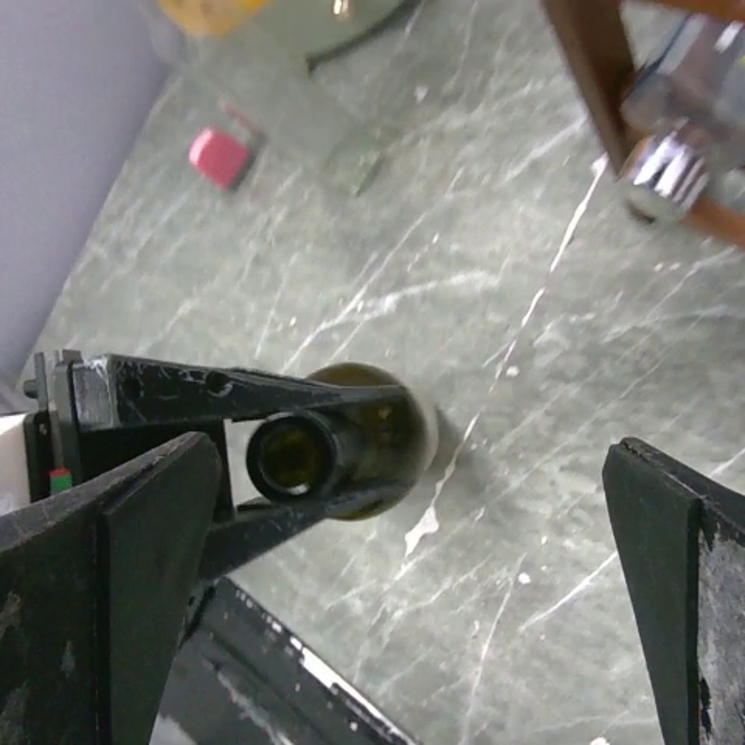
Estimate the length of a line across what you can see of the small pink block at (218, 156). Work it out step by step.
Physical span ≈ 4.8 cm
Edge pixels: (194, 140), (241, 171)
Apparent span = sqrt((241 - 194)^2 + (171 - 140)^2) = 56 px
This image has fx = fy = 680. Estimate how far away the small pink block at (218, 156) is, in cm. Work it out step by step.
Distance = focal length * physical span / apparent span = 680 * 4.8 / 56 = 58.3 cm
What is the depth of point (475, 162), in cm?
53.1
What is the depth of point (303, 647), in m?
0.507
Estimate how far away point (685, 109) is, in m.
0.274
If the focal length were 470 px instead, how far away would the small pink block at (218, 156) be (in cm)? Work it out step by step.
Distance = focal length * physical span / apparent span = 470 * 4.8 / 56 = 40.3 cm
